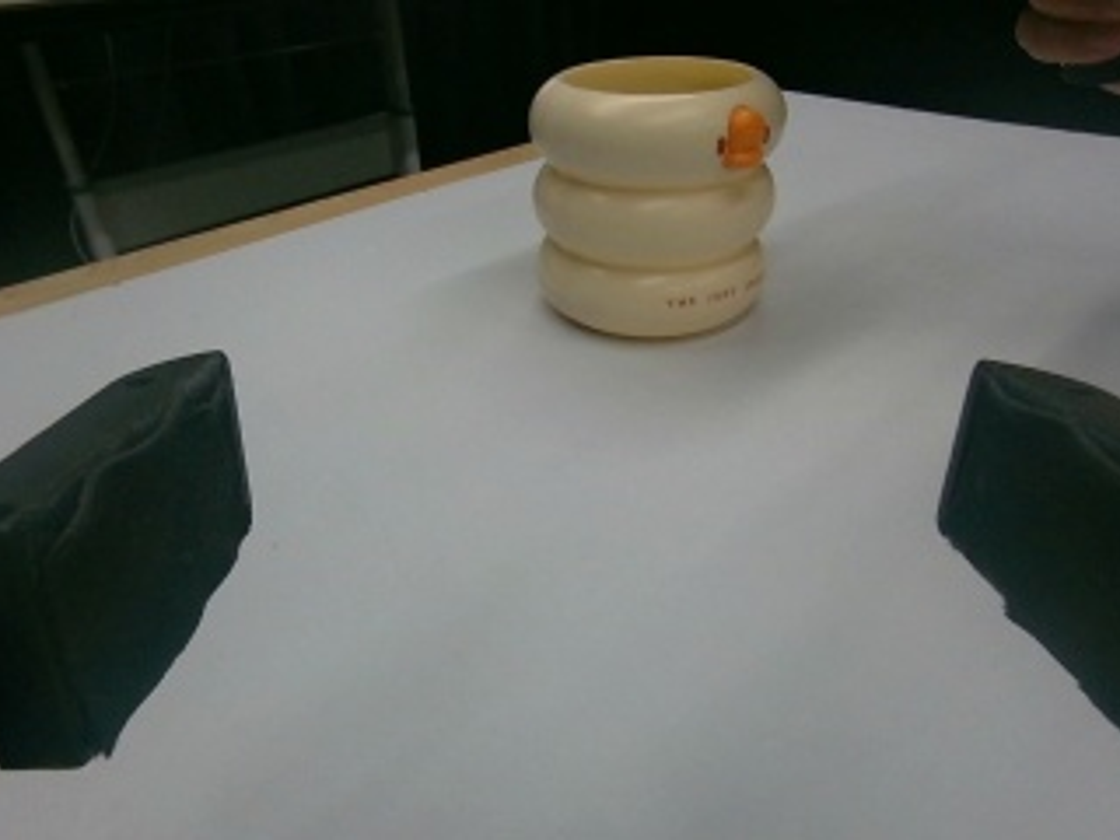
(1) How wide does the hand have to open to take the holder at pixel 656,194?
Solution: ~0.099 m.
